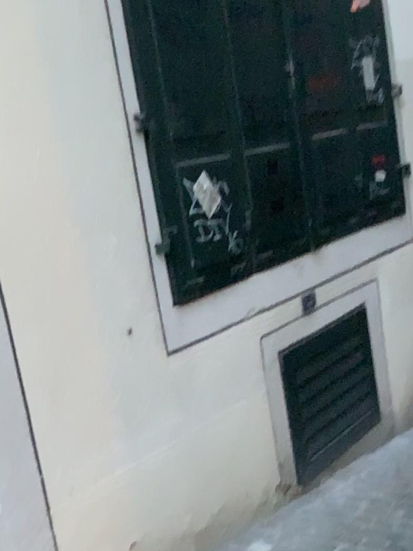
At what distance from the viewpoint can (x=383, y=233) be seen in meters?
4.55

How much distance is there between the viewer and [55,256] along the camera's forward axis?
2594 mm

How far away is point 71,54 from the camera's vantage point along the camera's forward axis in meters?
2.71

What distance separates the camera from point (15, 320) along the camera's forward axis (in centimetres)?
247

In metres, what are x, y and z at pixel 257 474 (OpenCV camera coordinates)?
(0.21, 0.84, 3.49)

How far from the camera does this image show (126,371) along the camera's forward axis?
2.85 metres

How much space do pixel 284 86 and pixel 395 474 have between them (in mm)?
1872

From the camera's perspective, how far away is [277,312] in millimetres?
3647

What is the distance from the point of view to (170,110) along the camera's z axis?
10.2ft

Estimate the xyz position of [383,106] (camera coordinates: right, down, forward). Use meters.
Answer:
(0.97, -0.92, 4.64)

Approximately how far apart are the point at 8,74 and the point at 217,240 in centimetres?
113

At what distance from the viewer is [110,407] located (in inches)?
109

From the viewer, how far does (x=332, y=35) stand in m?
4.16

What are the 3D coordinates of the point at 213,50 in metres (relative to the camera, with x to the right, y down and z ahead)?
(0.03, -0.88, 3.33)
